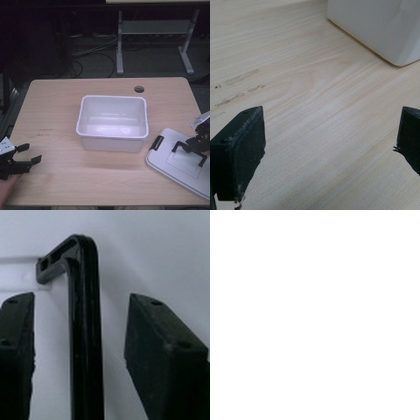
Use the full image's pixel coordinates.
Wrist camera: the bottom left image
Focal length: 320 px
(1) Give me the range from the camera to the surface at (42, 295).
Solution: It's about 148 millimeters away.
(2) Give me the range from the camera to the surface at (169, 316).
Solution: It's about 89 millimeters away.
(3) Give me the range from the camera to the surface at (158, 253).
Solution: It's about 150 millimeters away.
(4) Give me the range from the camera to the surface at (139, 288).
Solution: It's about 148 millimeters away.
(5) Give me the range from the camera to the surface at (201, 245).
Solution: It's about 152 millimeters away.
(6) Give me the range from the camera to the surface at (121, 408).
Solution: It's about 139 millimeters away.
